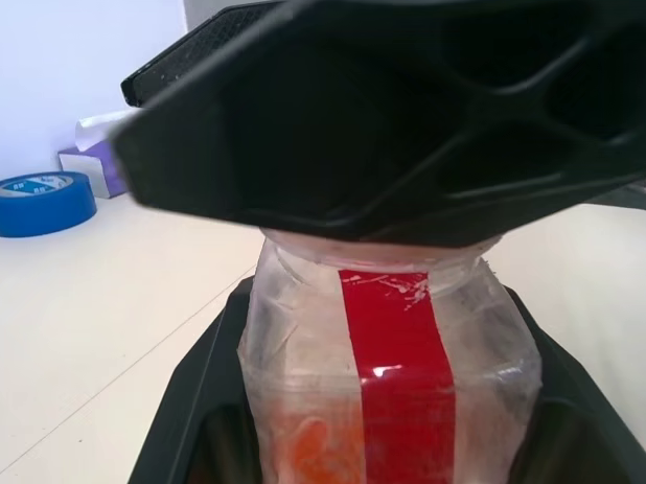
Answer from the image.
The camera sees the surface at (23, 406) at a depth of 25.4 centimetres.
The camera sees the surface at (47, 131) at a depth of 58.5 centimetres.
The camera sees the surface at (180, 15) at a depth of 76.4 centimetres.
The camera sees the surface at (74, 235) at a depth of 48.3 centimetres.
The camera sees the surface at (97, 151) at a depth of 57.8 centimetres.
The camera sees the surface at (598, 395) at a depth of 6.0 centimetres.
